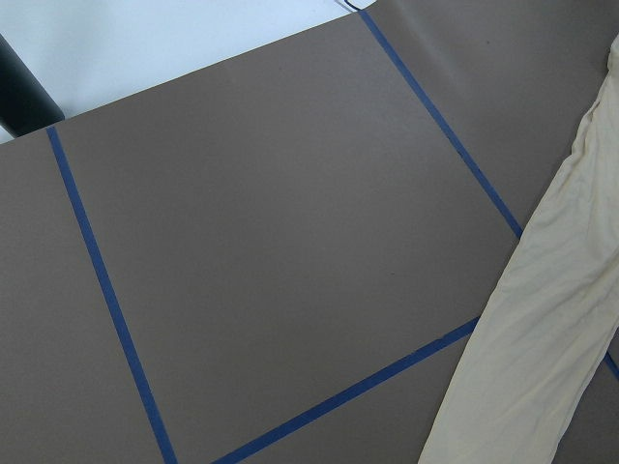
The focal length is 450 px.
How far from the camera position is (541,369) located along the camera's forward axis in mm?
423

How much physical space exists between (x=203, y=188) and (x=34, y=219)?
6.90 inches

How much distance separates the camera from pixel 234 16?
2.291 ft

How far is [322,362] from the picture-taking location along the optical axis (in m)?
0.423

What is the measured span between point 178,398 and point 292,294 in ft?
0.462

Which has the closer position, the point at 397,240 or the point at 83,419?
the point at 83,419

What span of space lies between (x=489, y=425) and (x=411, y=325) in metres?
0.110

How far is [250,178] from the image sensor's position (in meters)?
0.488

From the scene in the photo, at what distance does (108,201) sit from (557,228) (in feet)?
1.556

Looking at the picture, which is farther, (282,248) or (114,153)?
(114,153)

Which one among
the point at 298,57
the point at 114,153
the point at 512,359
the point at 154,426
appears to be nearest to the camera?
the point at 154,426

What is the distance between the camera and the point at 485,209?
483 millimetres

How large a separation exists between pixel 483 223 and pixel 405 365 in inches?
6.80

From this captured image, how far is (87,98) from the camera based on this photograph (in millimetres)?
638

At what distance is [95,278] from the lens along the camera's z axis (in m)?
0.444

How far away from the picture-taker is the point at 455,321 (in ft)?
1.444

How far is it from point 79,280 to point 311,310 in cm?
23.0

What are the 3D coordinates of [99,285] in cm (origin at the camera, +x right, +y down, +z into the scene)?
(-20.7, 5.0, 44.2)

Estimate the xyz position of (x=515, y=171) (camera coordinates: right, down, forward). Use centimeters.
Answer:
(22.8, -7.0, 50.1)

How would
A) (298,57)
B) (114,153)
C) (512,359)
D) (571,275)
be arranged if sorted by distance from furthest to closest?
(298,57) → (114,153) → (571,275) → (512,359)

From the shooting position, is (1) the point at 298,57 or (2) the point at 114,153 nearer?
(2) the point at 114,153

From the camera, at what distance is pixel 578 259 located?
46.3cm

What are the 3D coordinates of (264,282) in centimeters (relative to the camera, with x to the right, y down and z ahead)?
(-4.5, 4.8, 44.8)
